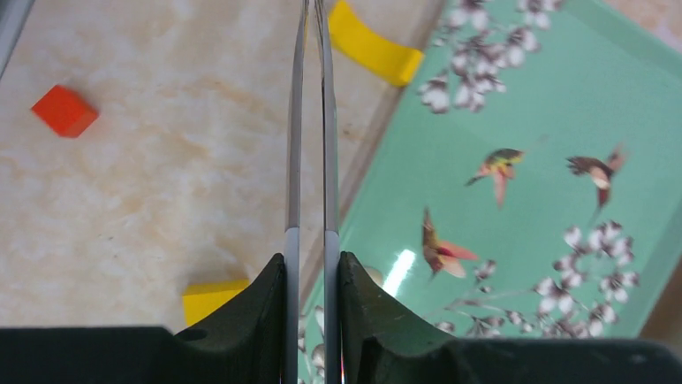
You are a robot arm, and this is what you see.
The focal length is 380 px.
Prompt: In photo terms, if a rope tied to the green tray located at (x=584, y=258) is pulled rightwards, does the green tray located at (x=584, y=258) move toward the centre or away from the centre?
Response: Away from the centre

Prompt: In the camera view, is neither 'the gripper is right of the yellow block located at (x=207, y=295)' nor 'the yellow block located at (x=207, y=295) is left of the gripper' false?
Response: Yes

